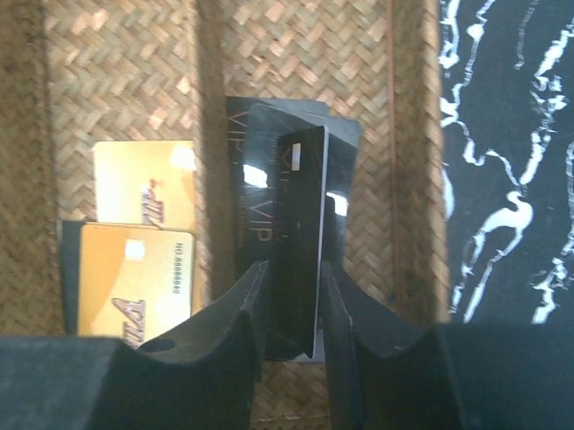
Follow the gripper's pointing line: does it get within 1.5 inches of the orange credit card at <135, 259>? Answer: Nope.
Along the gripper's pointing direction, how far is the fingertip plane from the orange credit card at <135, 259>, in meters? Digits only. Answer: 0.029
